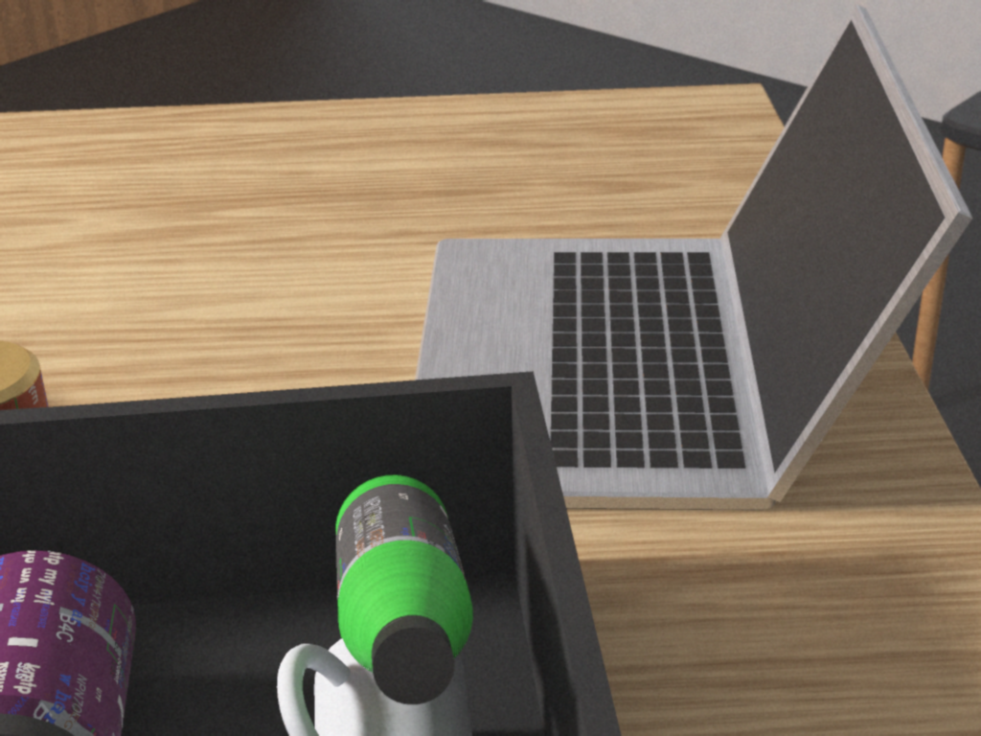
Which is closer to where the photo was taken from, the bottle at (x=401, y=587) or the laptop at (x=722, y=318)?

bottle

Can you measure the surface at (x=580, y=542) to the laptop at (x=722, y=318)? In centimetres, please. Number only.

24.3

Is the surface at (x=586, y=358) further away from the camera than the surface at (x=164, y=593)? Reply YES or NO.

YES.

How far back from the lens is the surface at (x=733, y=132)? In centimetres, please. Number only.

129.2

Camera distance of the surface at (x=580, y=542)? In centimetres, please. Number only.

82.2

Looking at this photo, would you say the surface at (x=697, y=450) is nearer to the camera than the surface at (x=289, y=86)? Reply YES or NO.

YES.

